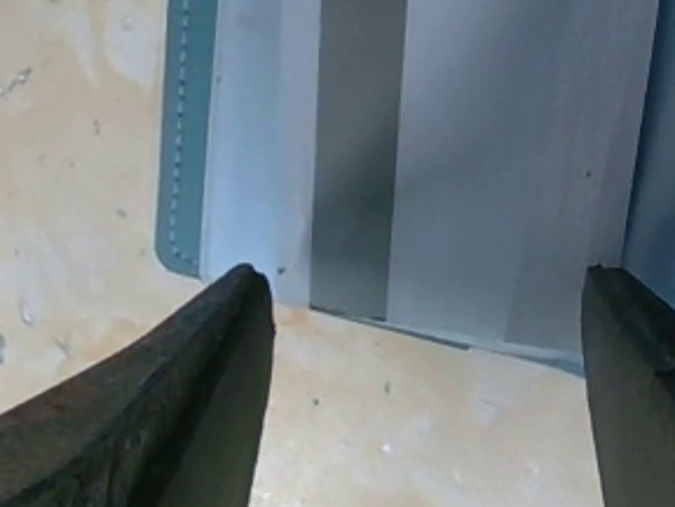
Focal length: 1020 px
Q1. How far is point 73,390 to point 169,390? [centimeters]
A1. 0.9

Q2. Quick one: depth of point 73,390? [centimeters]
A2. 10.2

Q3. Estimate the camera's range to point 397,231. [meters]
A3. 0.157

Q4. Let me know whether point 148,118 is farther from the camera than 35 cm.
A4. nope

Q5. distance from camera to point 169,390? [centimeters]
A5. 10.1

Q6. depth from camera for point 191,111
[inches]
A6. 6.7

